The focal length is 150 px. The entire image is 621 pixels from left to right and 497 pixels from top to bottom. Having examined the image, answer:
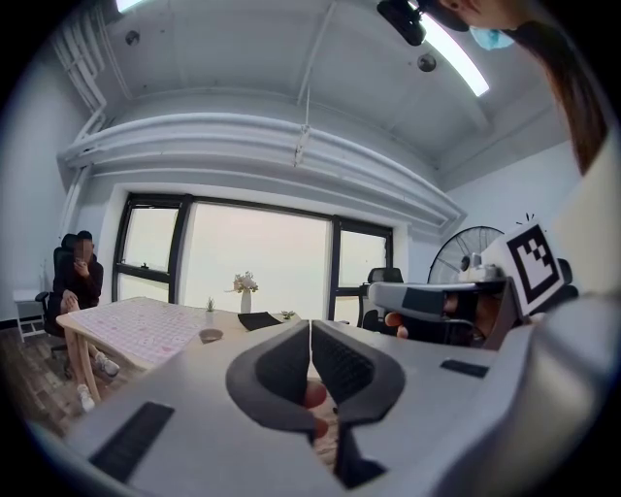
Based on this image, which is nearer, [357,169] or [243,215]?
[357,169]

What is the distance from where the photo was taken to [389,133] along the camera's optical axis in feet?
5.962

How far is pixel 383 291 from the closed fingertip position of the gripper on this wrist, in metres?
0.069

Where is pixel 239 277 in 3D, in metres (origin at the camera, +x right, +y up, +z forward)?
(-0.512, -0.210, 0.990)

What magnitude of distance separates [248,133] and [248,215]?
2.831 ft

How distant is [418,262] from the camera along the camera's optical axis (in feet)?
5.775

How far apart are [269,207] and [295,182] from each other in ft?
1.341

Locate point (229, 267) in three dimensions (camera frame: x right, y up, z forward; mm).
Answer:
(-840, -201, 1413)

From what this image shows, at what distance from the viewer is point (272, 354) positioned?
0.216ft

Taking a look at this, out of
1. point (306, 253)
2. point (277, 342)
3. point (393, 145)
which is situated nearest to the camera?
point (277, 342)

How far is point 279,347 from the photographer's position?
2.83 inches

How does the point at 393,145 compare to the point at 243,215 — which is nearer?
the point at 243,215

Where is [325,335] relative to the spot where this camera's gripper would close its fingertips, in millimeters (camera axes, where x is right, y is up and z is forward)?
(2, -4, -21)

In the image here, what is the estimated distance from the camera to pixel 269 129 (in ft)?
2.668

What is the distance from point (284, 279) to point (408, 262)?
155.9cm

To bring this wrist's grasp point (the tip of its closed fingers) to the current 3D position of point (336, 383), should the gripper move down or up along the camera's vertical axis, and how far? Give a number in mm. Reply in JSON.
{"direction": "down", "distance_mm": 34}

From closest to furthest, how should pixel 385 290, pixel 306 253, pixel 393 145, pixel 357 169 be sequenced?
pixel 385 290 < pixel 357 169 < pixel 306 253 < pixel 393 145

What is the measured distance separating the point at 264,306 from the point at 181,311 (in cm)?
80.0

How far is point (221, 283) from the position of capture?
136.7 cm

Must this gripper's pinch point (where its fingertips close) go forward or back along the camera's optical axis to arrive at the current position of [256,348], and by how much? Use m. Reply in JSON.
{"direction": "back", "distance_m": 0.045}

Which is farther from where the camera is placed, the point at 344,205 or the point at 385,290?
the point at 344,205

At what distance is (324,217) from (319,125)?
3.725 feet

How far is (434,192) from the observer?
1310 millimetres

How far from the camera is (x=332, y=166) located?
116.7 centimetres

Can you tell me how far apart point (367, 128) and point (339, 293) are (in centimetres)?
231.6

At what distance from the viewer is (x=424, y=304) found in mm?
98

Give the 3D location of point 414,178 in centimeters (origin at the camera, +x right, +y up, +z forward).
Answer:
(102.6, 68.8, 118.1)
